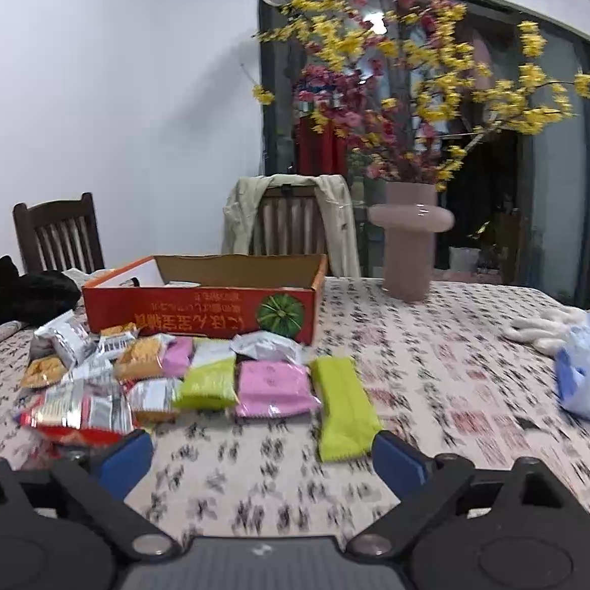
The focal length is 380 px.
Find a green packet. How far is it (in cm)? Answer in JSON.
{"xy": [211, 386], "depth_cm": 31.3}
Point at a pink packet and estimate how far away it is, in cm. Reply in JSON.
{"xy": [272, 388], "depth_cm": 32.1}
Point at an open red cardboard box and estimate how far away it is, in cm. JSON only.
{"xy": [202, 313], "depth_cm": 45.8}
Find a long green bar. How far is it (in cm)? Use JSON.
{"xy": [343, 408], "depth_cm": 29.0}
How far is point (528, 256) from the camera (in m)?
1.92
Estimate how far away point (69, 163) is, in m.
1.11
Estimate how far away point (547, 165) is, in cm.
163.4
